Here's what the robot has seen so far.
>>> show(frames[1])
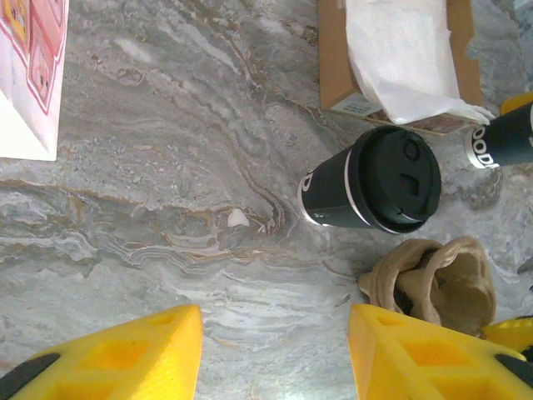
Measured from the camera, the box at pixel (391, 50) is 398 mm away.
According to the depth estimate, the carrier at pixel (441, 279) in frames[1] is 341 mm from the camera.
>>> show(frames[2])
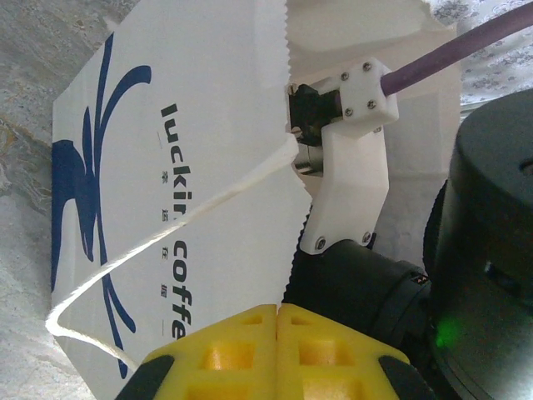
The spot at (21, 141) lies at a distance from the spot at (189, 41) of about 243 mm.
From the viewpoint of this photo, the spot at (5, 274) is 272 mm away.
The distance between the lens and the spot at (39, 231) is 287 mm.
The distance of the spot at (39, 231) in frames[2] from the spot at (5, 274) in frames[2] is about 41 mm.
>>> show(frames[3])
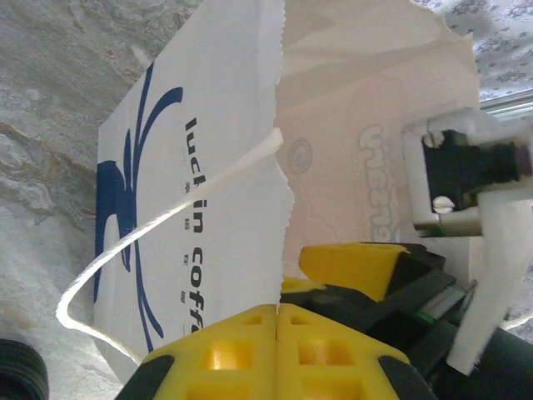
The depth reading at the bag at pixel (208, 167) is 128 mm.
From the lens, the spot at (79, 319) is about 307 mm away.
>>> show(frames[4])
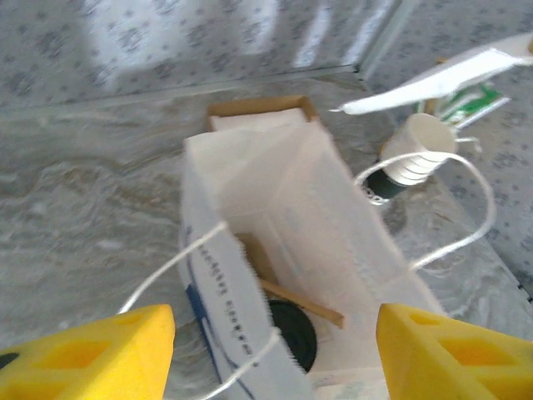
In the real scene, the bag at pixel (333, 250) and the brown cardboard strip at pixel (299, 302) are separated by 92 mm, point to point.
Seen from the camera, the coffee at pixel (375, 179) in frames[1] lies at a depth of 238 mm.
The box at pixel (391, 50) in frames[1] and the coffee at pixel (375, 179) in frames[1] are 244 mm apart.
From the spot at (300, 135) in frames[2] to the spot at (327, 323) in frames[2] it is 86 mm.
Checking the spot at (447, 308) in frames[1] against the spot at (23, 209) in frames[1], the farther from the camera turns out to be the spot at (447, 308) in frames[1].
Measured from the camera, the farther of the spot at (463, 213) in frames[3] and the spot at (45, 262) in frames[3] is the spot at (45, 262) in frames[3].
